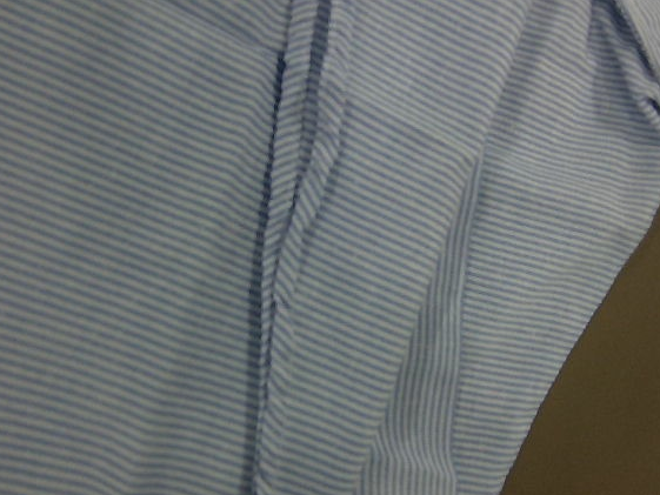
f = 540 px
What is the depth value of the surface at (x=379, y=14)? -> 0.157m
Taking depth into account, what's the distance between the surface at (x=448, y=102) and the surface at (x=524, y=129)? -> 0.036m
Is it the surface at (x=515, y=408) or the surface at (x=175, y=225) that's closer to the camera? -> the surface at (x=175, y=225)
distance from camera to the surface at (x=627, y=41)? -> 0.187m
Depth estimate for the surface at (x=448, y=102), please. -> 0.160m
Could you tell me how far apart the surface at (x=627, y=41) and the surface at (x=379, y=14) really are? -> 0.096m
